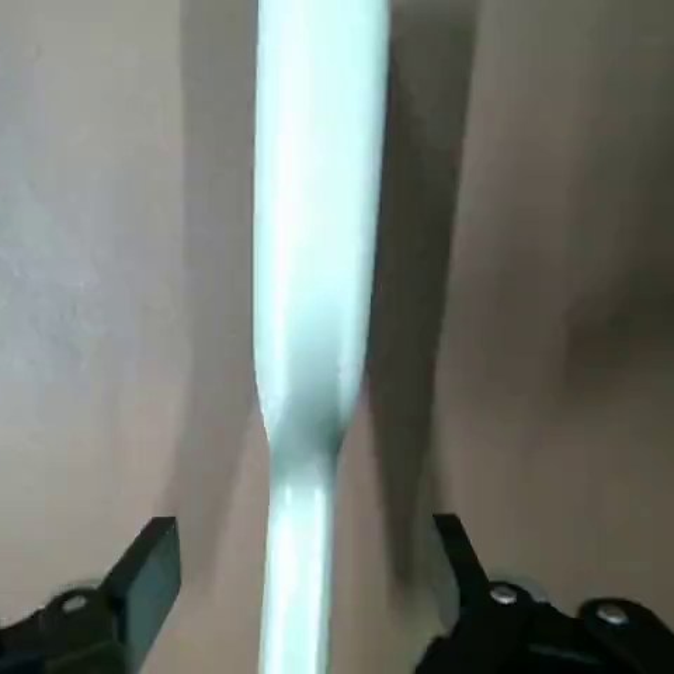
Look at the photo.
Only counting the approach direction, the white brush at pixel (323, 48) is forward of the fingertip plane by 6 mm.
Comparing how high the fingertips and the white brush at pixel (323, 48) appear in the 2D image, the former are lower.
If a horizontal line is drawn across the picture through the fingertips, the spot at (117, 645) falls below it.
